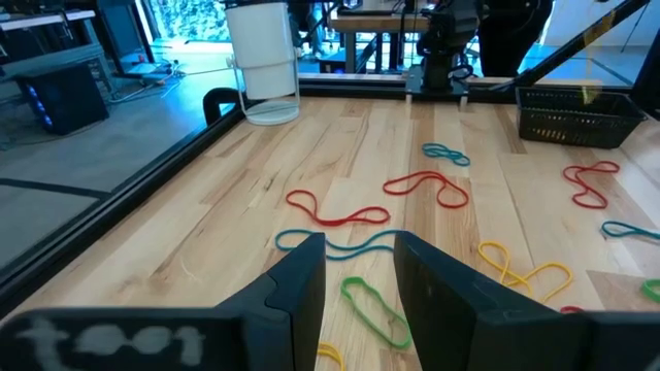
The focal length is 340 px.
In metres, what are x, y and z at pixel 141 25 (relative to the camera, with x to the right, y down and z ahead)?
(-2.391, -2.058, 4.156)

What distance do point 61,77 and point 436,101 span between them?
3.229 meters

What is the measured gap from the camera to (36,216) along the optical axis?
1.818 metres

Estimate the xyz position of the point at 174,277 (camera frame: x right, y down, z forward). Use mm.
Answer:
(-149, 84, 315)

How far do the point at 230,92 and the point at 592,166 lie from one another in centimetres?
60.5

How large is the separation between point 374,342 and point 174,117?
3.188 m

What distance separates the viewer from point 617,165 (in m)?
0.444

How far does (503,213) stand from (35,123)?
387.4 centimetres

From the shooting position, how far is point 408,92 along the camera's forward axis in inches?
26.73

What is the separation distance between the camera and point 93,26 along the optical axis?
350.2 centimetres

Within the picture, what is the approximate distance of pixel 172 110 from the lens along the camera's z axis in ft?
10.322

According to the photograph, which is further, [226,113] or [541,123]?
[226,113]

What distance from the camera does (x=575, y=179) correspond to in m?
0.422

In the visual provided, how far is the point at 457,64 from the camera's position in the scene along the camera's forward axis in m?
0.664

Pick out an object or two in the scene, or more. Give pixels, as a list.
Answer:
- green band (375, 314)
- blue band (345, 247)

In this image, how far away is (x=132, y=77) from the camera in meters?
3.835

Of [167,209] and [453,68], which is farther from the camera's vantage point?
[453,68]

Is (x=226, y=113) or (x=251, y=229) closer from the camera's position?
(x=251, y=229)
